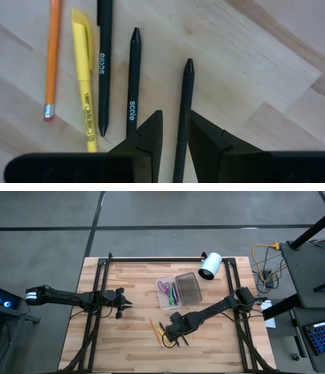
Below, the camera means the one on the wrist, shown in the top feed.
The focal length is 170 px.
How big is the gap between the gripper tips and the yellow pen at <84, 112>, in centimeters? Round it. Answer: 9 cm
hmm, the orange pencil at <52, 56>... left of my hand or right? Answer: Left
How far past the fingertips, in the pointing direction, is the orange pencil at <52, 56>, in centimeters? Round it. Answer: 6 cm
